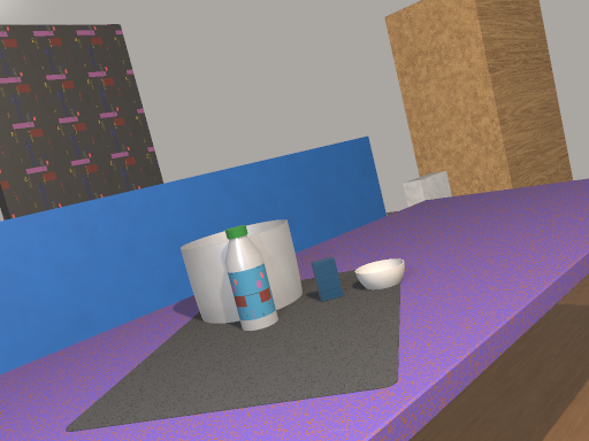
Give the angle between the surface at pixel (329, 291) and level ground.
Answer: About 90 deg
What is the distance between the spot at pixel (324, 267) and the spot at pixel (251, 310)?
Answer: About 13.1 cm
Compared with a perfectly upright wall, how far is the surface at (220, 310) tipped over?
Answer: About 4 deg
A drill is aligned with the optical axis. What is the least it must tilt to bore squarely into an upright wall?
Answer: About 6 deg
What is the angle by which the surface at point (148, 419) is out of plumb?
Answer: About 87 deg
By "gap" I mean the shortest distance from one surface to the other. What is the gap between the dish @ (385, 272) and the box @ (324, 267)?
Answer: About 2.8 cm
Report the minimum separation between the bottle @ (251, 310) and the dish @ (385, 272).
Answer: About 13.3 cm
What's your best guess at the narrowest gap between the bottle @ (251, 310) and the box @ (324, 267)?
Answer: About 7.2 cm
